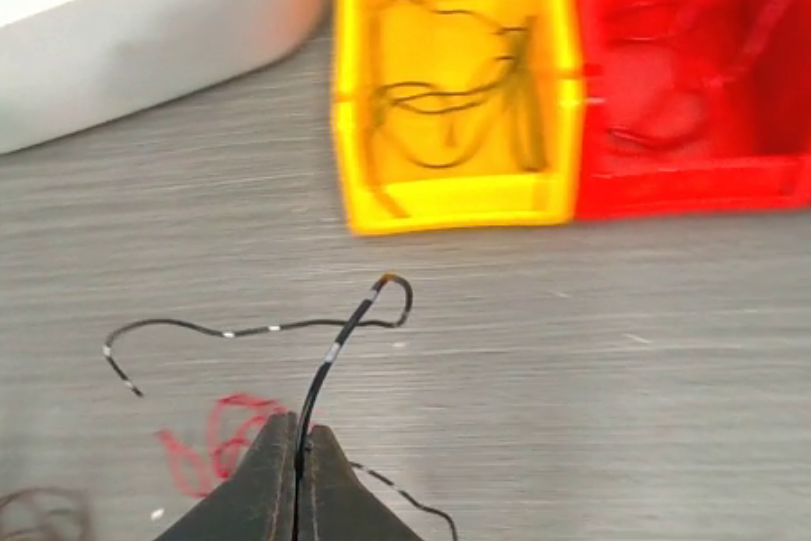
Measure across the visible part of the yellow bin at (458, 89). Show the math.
Physical size ≈ 12.2 cm
Opposite edges: (334, 78), (581, 78)
Size in pixels = 581 - 334 = 247 px
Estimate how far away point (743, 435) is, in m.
0.36
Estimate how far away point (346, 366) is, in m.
0.41
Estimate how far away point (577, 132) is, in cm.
34.6
